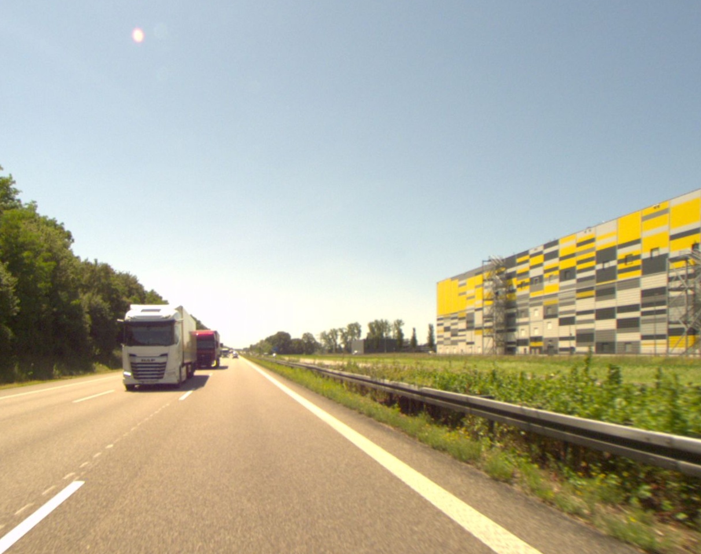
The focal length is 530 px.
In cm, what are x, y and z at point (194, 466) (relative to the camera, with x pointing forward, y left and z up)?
(712, 229, -274)

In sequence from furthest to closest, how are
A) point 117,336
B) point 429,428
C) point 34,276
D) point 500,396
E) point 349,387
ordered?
point 117,336 > point 34,276 > point 349,387 > point 429,428 > point 500,396

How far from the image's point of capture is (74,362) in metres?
47.9

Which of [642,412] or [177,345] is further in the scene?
[177,345]

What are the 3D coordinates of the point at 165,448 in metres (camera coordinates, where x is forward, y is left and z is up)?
(8.28, 3.19, -2.91)

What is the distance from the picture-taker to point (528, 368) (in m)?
50.5

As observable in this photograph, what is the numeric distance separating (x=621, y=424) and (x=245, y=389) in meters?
17.8

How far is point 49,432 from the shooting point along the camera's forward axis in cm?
1008

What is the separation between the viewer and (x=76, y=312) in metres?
49.1

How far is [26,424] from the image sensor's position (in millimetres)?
11330

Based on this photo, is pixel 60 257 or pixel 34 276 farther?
pixel 60 257

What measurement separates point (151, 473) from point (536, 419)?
5.03m

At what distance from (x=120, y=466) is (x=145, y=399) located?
38.8 feet

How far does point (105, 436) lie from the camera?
379 inches

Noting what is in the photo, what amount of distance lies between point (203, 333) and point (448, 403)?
145 ft

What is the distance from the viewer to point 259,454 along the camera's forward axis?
8098 mm

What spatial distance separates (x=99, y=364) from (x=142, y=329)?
34.3 meters

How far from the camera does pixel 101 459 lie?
743 cm

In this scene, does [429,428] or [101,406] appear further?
[101,406]

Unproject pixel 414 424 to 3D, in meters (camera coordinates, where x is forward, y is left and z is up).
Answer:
(10.55, -1.13, -2.90)

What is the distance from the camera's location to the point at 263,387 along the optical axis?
2278 centimetres

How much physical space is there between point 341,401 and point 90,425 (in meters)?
7.04

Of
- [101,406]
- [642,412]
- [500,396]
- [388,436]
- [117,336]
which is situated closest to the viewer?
[642,412]
